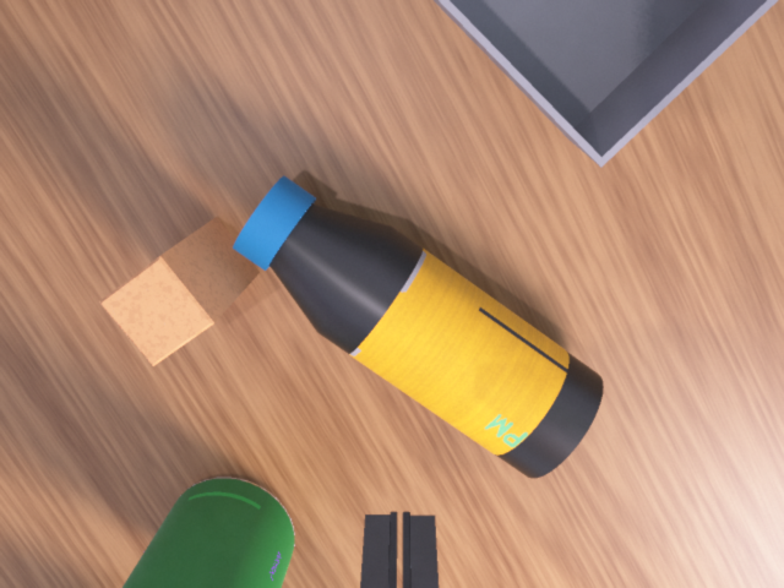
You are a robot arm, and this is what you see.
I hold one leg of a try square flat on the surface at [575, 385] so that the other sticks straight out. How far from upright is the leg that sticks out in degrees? 55 deg
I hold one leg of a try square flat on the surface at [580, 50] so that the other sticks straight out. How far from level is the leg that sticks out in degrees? 90 deg
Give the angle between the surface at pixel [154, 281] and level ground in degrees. 0 deg
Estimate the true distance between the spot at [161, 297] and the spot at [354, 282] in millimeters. 59 mm
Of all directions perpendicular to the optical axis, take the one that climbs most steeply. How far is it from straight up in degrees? 72 deg
